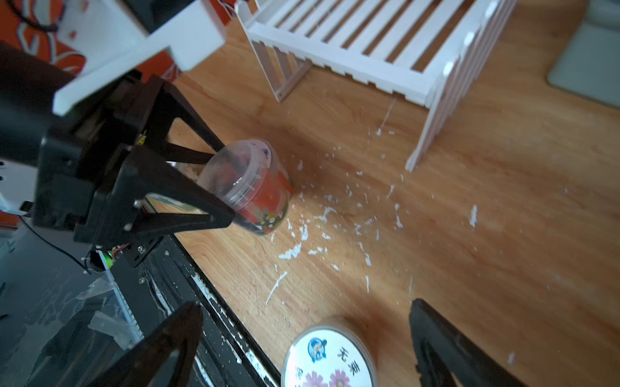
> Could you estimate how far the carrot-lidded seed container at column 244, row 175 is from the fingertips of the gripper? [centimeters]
11.4 centimeters
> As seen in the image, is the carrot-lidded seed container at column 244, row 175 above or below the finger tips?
above
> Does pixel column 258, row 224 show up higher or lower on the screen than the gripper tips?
higher
